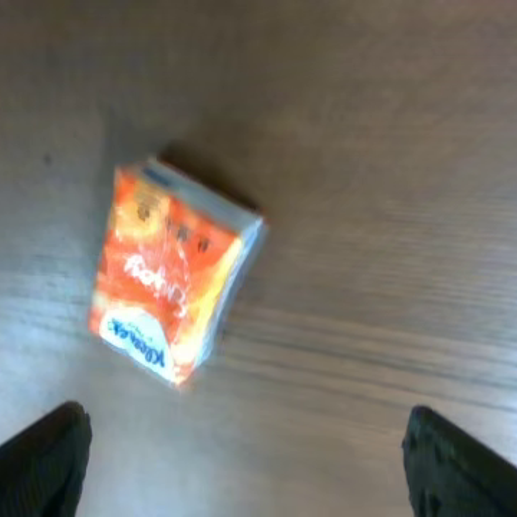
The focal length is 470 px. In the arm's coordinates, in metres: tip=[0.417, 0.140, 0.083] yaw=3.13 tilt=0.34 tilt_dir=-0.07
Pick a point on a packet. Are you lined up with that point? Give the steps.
Packet: pixel (183, 236)
Where the gripper would land: (327, 262)
Error right in the picture ≈ -0.043 m
Error up in the picture ≈ 0.015 m
Picture right, in the arm's axes = (cos(yaw), sin(yaw)) = (cos(3.13), sin(3.13)) = (-1.000, 0.012)
Picture up, in the arm's axes = (-sin(yaw), cos(yaw)) = (-0.012, -1.000)
Move = error right × picture right + error up × picture up = -0.043 × (-1.000, 0.012) + 0.015 × (-0.012, -1.000) = (0.043, -0.016) m
Target = tip + move = (0.417, 0.140) + (0.043, -0.016) = (0.460, 0.124) m
Distance to move = √(0.043² + (-0.016)²) = 0.046 m
Lined up (within 0.02 m)? 0.046 ≥ 0.02, so no
